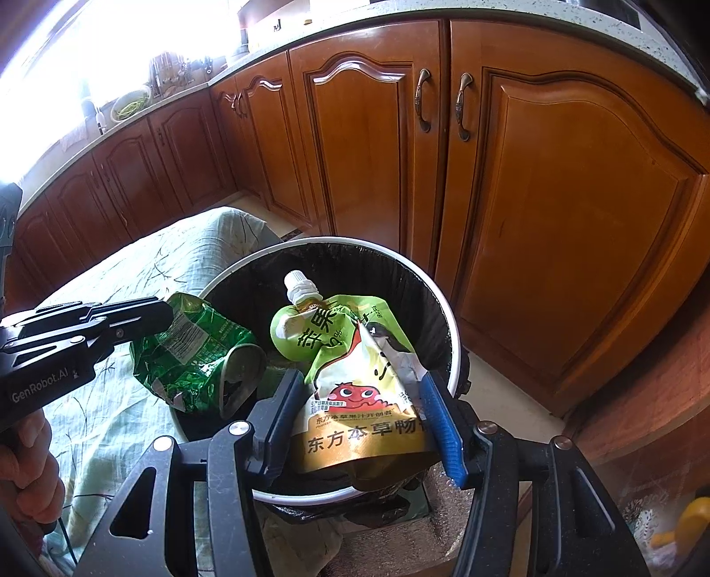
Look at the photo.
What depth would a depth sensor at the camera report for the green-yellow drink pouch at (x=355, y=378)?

11.0cm or so.

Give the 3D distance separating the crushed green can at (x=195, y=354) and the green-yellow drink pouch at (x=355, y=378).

Just about 9.9cm.

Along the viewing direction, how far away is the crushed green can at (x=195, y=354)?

13.8cm from the camera.

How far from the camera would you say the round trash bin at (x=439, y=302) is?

Maybe 17.2cm.

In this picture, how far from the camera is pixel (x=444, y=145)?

That's 36.8cm.

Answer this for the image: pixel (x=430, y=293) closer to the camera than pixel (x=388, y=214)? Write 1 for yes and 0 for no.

1

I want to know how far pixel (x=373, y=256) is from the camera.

Maybe 21.3cm.

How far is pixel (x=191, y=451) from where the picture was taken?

I'd estimate 6.5cm.

